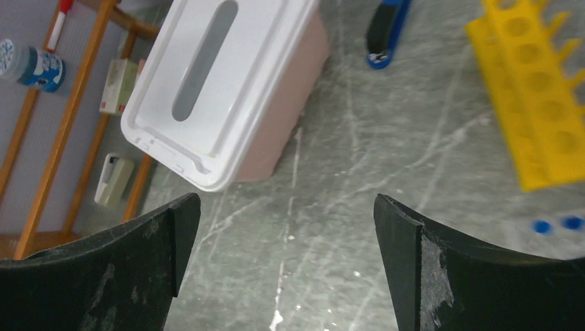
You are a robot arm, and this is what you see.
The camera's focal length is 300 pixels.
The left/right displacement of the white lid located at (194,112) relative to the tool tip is 12.5 centimetres to the left.
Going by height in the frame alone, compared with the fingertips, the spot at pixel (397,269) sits lower.
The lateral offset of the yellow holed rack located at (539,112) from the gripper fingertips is 24.4 centimetres to the right.
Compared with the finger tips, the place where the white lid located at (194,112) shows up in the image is higher.
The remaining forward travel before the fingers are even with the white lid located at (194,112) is 21.0 centimetres.
